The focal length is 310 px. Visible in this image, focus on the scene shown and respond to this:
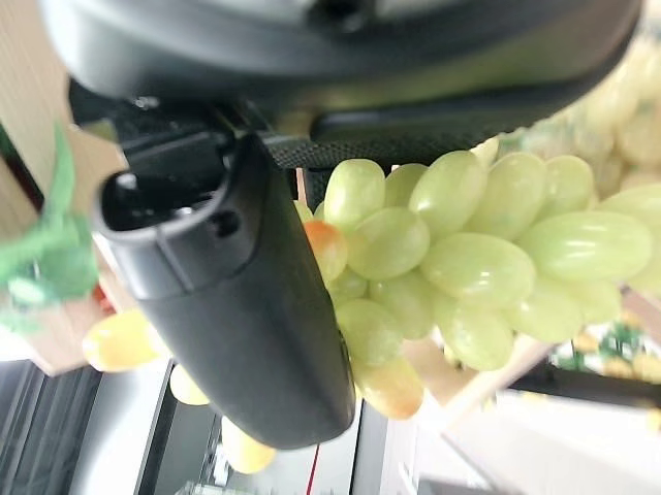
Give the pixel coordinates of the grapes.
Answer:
[465,258]

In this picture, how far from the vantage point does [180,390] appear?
0.336ft

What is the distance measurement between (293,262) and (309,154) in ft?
0.14

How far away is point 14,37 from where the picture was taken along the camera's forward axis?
0.15m

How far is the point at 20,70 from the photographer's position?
6.25 inches

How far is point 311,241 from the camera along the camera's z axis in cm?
8.6

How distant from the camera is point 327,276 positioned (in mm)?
89

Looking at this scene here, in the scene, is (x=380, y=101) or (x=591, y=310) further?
(x=591, y=310)

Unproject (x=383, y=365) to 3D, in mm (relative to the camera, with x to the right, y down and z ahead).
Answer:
(17, 34, 97)

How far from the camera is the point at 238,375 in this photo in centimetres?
6.9

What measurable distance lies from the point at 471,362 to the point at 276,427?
68mm

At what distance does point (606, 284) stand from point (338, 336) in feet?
0.31

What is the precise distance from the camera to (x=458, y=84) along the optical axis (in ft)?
0.17

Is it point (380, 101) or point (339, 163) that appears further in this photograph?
point (339, 163)

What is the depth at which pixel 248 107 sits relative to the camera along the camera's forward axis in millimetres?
55

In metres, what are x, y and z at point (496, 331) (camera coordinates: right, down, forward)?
(0.056, 0.025, 0.104)

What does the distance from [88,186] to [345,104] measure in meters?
0.20

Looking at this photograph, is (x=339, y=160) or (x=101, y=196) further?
(x=339, y=160)
